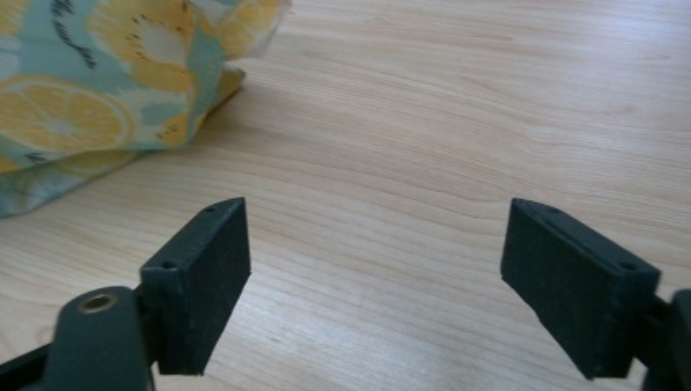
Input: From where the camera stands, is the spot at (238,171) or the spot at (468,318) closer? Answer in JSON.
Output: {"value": "spot at (468,318)"}
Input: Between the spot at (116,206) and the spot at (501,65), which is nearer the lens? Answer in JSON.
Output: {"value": "spot at (116,206)"}
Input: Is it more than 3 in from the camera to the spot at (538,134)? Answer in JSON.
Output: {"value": true}
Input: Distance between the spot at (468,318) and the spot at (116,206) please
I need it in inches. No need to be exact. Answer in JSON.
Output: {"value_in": 7}
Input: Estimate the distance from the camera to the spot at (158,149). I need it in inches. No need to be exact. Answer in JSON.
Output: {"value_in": 8}
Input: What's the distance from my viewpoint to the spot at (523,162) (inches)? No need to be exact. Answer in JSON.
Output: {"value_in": 7}
